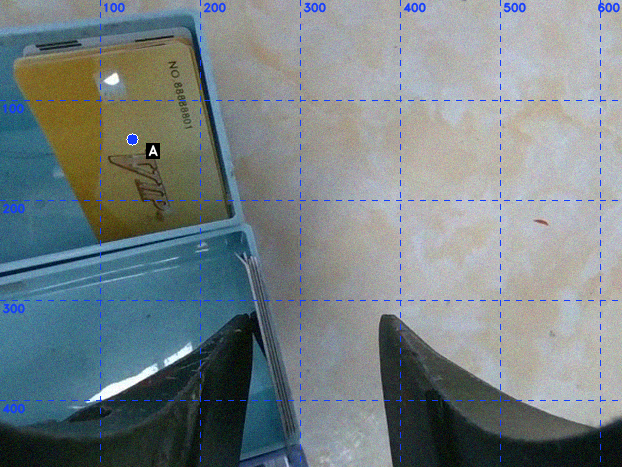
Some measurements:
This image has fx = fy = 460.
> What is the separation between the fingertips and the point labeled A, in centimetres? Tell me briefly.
The fingertips are 9.3cm from the point labeled A.
